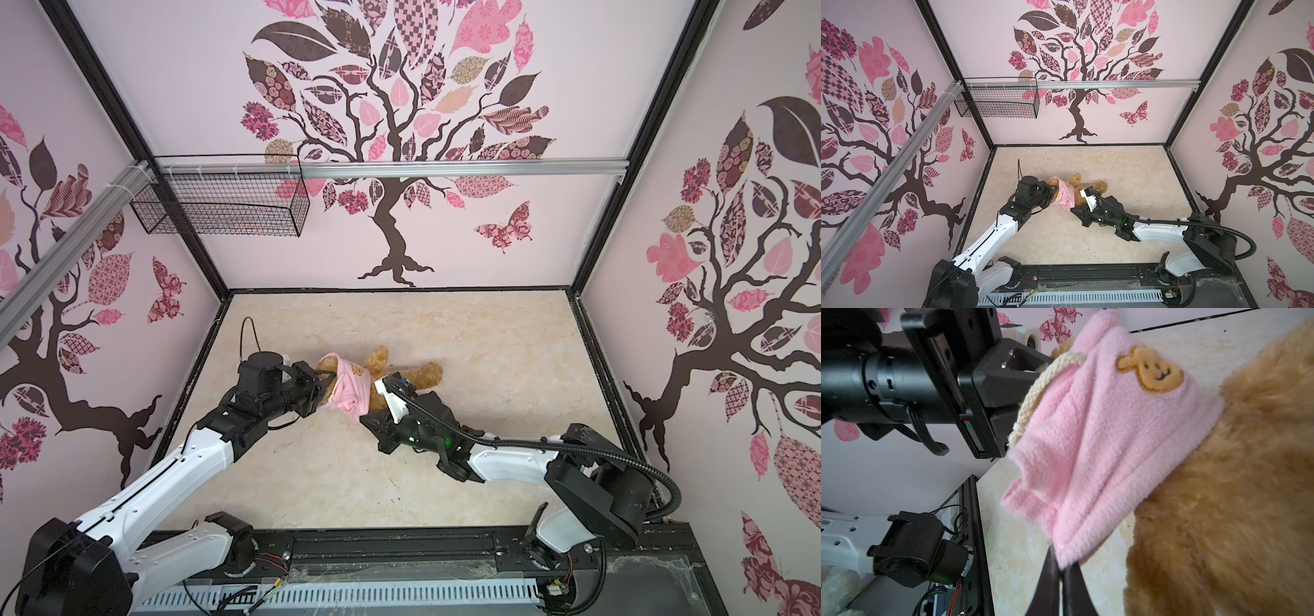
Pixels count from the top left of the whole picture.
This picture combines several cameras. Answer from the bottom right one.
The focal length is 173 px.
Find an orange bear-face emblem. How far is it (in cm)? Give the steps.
Pixel: (1151, 372)
Endpoints: (1128, 354), (1176, 388)
Span in the image = sqrt((1176 - 1128)^2 + (388 - 354)^2) = 59 px
Physical span: about 2.7 cm
Distance from the camera = focal length * physical span / span in the image = 173 * 2.7 / 59 = 7.9 cm
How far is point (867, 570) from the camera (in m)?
0.232
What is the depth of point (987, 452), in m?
0.142
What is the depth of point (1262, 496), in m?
0.072
